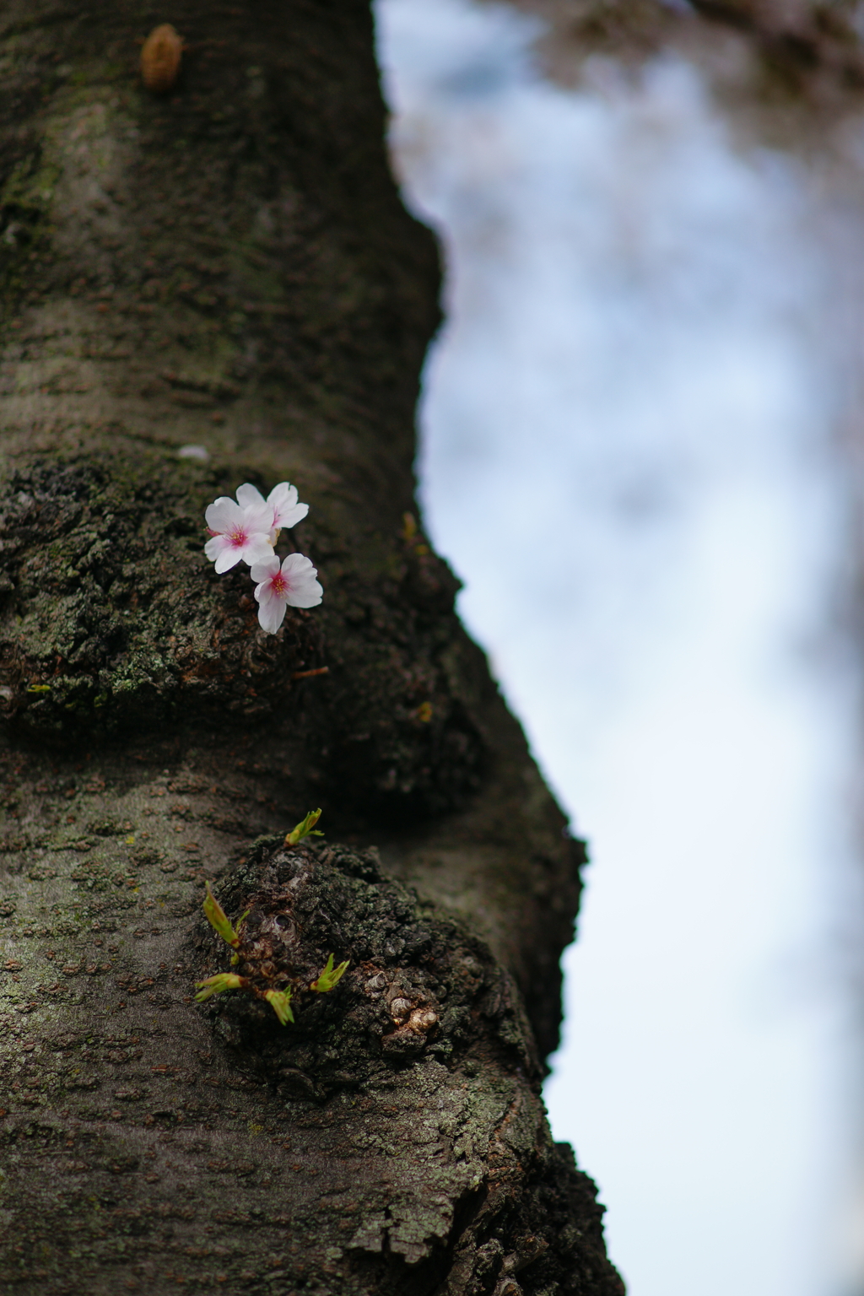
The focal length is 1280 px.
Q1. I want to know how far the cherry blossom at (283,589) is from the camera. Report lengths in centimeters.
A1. approximately 48.9 centimetres

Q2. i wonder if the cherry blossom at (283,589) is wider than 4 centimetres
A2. nope

